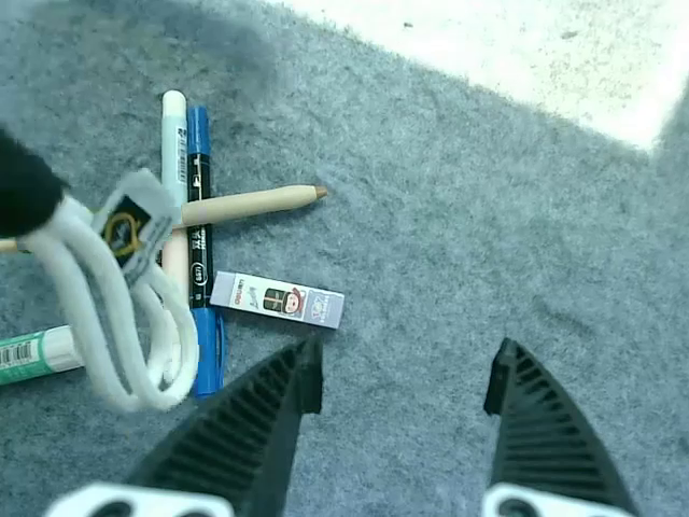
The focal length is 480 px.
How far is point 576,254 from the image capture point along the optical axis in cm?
24.7

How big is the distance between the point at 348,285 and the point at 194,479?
0.161m

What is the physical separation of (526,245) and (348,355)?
0.106 m

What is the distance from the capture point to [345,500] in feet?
0.727

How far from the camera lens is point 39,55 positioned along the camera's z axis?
0.808ft

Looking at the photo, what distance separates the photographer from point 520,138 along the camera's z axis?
0.255 m

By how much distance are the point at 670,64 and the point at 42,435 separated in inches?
14.50

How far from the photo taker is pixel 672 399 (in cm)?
23.8

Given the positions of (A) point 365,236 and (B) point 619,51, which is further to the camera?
(B) point 619,51

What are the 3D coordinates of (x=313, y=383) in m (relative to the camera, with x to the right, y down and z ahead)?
(-0.010, 0.030, 0.117)

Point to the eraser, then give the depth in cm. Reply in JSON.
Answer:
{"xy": [277, 299], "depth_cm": 22.0}

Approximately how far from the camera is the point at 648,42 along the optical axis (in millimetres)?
268

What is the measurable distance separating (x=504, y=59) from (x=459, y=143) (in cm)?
5.4

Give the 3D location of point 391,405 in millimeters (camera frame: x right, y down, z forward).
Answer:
(16, 69, 230)

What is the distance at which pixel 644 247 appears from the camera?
0.250 meters

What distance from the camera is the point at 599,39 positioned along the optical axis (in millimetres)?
266

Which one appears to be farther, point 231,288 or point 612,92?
point 612,92
